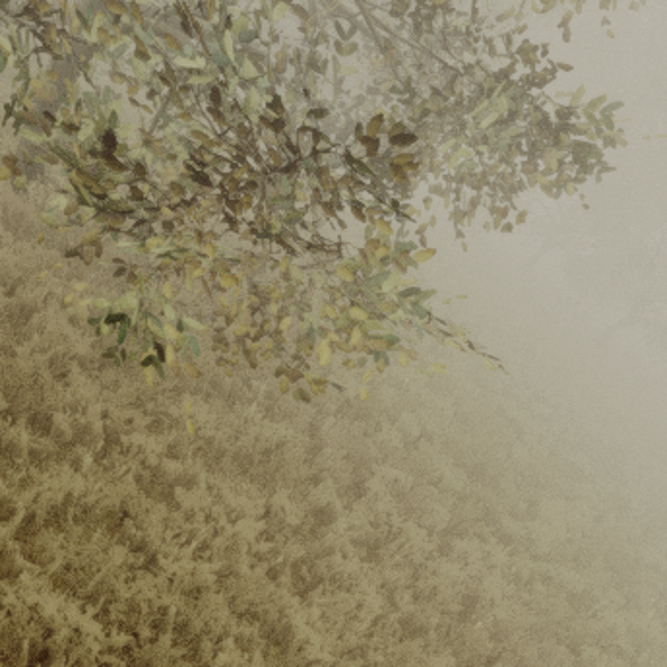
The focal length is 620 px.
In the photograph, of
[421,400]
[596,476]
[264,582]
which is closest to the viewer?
[264,582]

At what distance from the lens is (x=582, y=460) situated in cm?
1292

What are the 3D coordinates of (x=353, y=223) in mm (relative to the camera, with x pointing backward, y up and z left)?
(-19608, 3317, -584)

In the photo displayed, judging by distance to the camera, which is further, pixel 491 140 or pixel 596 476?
pixel 596 476

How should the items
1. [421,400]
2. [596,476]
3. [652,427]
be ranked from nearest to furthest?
[421,400]
[596,476]
[652,427]

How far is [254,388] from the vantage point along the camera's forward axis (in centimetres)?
825

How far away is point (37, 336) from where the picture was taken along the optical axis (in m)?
6.29

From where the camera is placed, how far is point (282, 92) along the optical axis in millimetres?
20916

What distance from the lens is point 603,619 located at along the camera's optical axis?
8.13 m

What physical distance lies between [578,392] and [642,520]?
6.09 m

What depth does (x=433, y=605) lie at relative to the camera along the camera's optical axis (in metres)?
6.55

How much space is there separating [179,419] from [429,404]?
218 inches

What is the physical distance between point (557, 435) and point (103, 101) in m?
12.4

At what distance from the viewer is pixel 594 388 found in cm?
1982

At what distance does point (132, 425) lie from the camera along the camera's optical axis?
6064 mm

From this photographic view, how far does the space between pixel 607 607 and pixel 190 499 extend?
21.4 feet

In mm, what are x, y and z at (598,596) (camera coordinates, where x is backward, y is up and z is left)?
(-8599, -3696, -3671)

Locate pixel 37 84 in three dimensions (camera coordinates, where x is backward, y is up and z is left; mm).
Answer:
(-4787, 1887, 2275)

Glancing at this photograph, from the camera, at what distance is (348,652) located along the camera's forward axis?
564 cm

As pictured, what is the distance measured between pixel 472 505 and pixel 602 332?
2566 cm

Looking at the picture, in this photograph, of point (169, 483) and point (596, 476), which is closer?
point (169, 483)

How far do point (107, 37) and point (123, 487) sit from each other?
3.54 metres

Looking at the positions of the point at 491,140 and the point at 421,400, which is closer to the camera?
the point at 491,140
